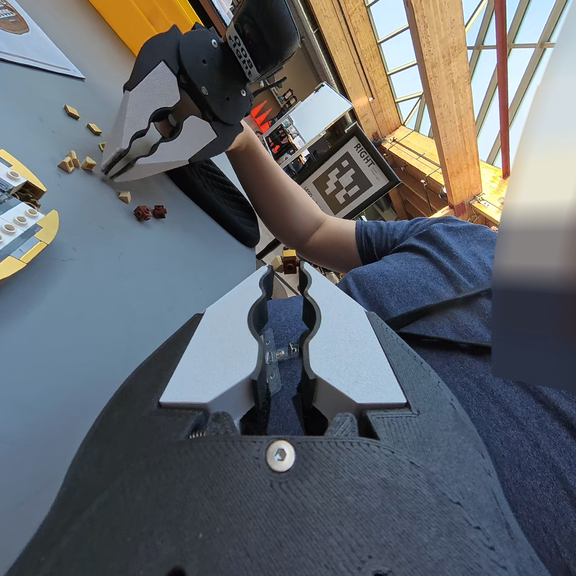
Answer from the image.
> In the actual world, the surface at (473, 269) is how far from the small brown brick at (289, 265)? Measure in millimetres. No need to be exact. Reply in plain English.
~254mm
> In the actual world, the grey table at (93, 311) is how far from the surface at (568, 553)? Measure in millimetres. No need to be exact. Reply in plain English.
~316mm
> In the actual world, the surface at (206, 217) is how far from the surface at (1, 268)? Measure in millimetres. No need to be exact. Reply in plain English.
~230mm
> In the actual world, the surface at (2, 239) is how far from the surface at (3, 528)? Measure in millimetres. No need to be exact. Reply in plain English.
~110mm
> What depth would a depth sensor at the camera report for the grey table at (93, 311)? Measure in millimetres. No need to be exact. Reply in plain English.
That's 142mm.
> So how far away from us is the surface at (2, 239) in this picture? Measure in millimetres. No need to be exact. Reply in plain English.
107mm or so.
